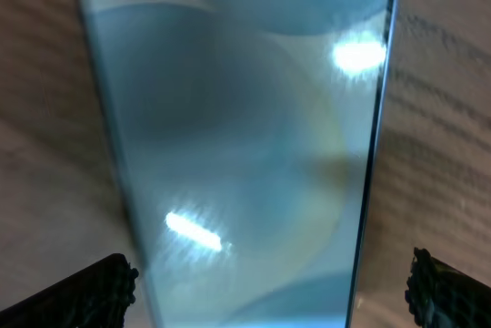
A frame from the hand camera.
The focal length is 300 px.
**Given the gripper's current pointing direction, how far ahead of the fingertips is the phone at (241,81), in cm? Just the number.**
1.8

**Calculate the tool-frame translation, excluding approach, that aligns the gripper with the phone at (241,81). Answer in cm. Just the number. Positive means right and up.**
-0.9, 5.6

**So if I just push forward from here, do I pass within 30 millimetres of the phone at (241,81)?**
No

